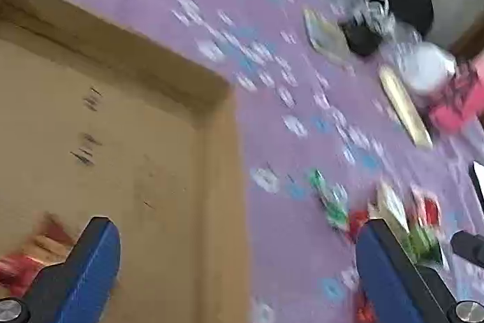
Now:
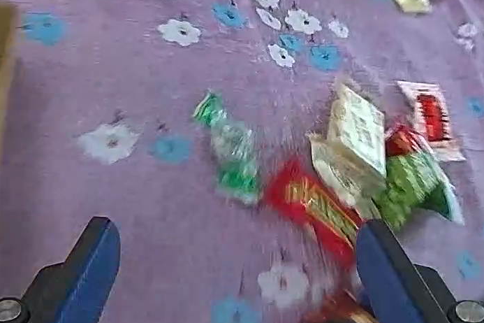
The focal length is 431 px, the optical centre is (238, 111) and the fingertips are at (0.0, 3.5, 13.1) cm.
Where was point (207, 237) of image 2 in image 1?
[320, 244]
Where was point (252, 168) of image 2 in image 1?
[344, 211]
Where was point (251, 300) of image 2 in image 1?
[339, 283]
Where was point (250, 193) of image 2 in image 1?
[343, 224]
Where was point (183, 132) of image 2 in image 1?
[302, 184]
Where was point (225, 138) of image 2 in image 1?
[330, 192]
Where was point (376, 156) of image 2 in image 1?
[402, 221]
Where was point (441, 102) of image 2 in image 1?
[437, 204]
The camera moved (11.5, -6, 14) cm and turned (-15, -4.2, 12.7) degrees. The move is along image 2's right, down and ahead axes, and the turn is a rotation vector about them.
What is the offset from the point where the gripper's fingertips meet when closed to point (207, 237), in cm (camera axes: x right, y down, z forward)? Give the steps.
In image 1: (320, 244)
Lens distortion: small
Without the rotation = (320, 244) rotated by (15, 4.2, -12.7) degrees = (364, 105)
Shift in x = 364 - 207 = 157 px
Pixels from centre = 364 - 238 = 126 px
Depth = (focal length × move right - pixels from centre × move ahead) / shift = (431 × 11.5 - 126 × 14) / 157 = (4956.5 - 1764) / 157 = 3192.5 / 157 = 20.3 cm
Right of the camera ≈ -1.5 cm
Down from the camera ≈ 6.2 cm
Offset = (right, down, depth) - fingertips = (-1.5, 6.2, 20.3) - (0.0, 3.5, 13.1) = (-1.5, 2.7, 7.2) cm
Between the fingers? no
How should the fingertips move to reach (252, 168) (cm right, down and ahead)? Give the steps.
In image 1: (344, 211)
Lens distortion: small
Without the rotation = (344, 211) rotated by (15, 4.2, -12.7) degrees = (383, 69)
Shift in x = 383 - 252 = 131 px
Pixels from centre = 383 - 238 = 145 px
Depth = (focal length × move right - pixels from centre × move ahead) / shift = (431 × 11.5 - 145 × 14) / 131 = (4956.5 - 2030) / 131 = 2926.5 / 131 = 22.3 cm
Right of the camera = (x - centre x) × depth / focal length = (252 - 238) × 22.3 / 431 = 0.7 cm
Down from the camera = (y - centre y) × depth / focal length = (168 - 111) × 22.3 / 431 = 2.9 cm
Offset = (right, down, depth) - fingertips = (0.7, 2.9, 22.3) - (0.0, 3.5, 13.1) = (0.7, -0.6, 9.2) cm
Between the fingers? no
